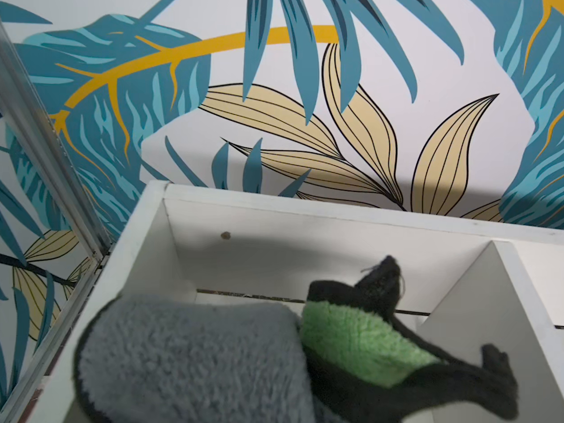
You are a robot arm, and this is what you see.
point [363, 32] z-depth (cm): 32.7
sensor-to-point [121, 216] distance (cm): 55.0
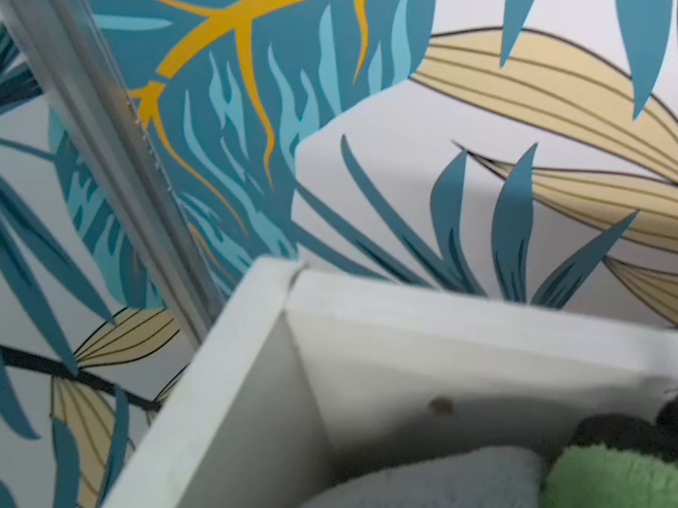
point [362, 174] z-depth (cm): 42.2
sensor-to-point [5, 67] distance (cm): 42.9
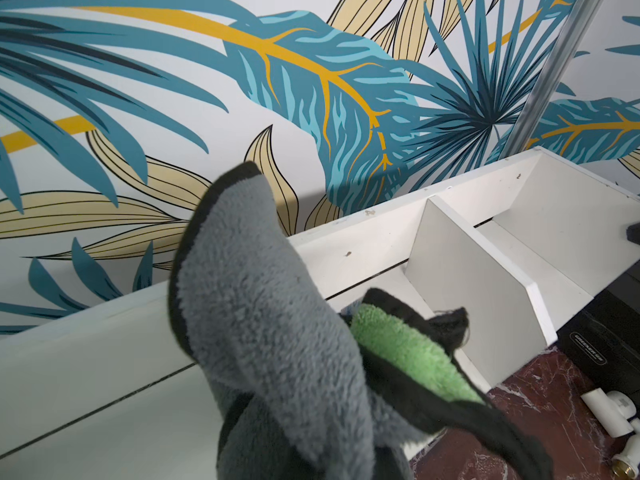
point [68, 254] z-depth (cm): 37.4
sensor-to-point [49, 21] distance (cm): 24.9
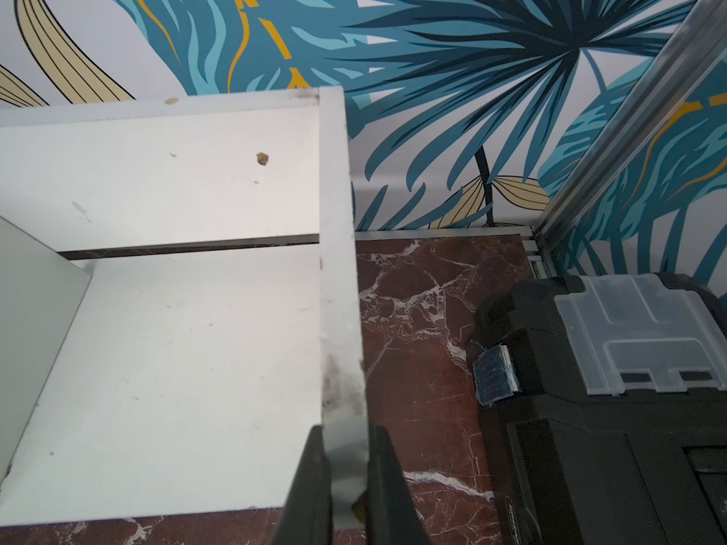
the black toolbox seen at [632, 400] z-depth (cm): 24.7
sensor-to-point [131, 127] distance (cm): 12.8
